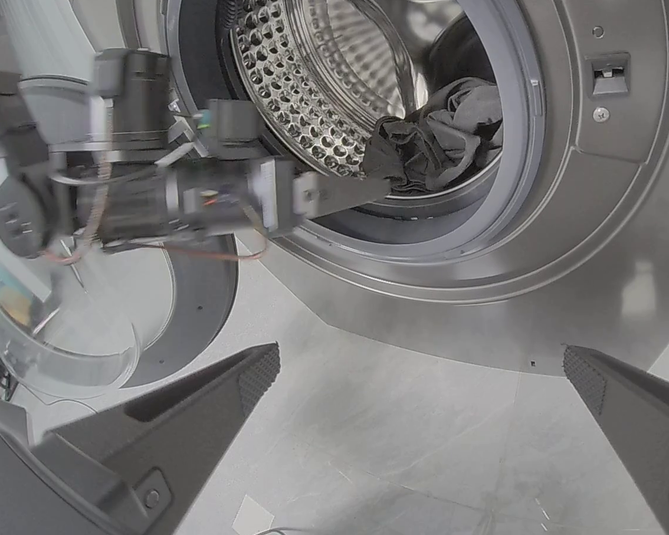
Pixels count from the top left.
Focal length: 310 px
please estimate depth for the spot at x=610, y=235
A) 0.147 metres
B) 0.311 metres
A
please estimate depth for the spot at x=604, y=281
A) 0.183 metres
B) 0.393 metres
A
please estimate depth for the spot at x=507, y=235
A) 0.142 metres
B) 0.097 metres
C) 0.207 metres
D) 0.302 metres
C
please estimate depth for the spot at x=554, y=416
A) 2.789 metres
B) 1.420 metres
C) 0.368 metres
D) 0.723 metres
C
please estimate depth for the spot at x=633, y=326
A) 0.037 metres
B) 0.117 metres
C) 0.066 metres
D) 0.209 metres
D
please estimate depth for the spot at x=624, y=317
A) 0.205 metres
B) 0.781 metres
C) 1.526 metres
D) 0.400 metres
A
